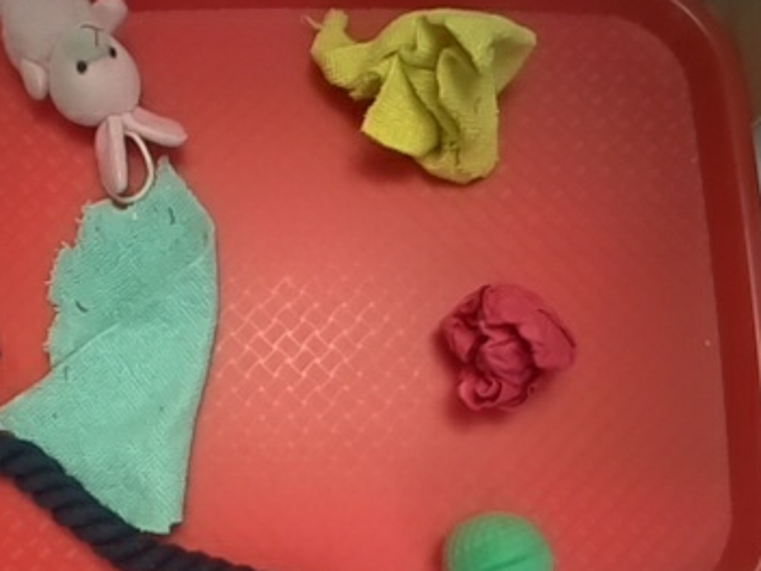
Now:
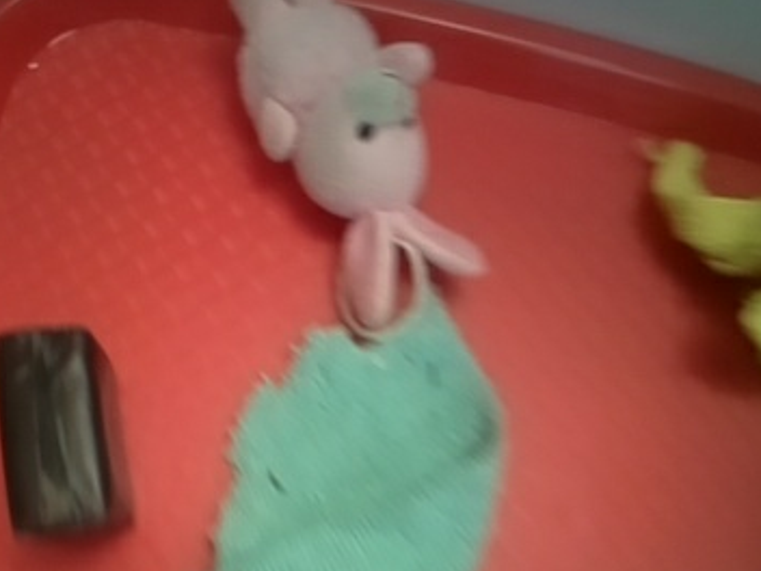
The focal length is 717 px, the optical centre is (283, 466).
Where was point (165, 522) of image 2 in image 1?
[18, 348]
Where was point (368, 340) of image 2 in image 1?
[125, 203]
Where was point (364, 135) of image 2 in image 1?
[82, 69]
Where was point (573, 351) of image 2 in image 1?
[270, 179]
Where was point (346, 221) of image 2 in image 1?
[95, 128]
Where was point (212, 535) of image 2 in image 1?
[46, 348]
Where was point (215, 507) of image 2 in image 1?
[48, 332]
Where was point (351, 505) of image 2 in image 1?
[129, 310]
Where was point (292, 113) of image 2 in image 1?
[40, 65]
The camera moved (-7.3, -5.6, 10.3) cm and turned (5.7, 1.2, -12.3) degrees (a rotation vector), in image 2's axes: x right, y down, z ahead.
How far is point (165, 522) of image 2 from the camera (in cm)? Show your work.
Match in image 1: (18, 348)
Lens distortion: small
Without the rotation = (18, 348) rotated by (-5.7, -1.2, 12.3) degrees = (29, 364)
Disparity in y = 364 - 522 = -158 px
Pixels from centre = 364 - 466 = -102 px
Depth = (focal length × move down - pixels from centre × move ahead) / disparity = (717 × (-5.6) - (-102) × 10.3) / (-158) = (-4015.2 - (-1050.6)) / (-158) = -2964.6 / (-158) = 18.8 cm
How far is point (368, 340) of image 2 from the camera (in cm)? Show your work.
Match in image 1: (125, 203)
Lens distortion: small
Without the rotation = (125, 203) rotated by (-5.7, -1.2, 12.3) degrees = (165, 252)
Disparity in x = 165 - 368 = -203 px
Pixels from centre = 165 - 283 = -118 px
Depth = (focal length × move right - pixels from centre × move ahead) / disparity = (717 × (-7.3) - (-118) × 10.3) / (-203) = (-5234.1 - (-1215.4)) / (-203) = -4018.7 / (-203) = 19.8 cm
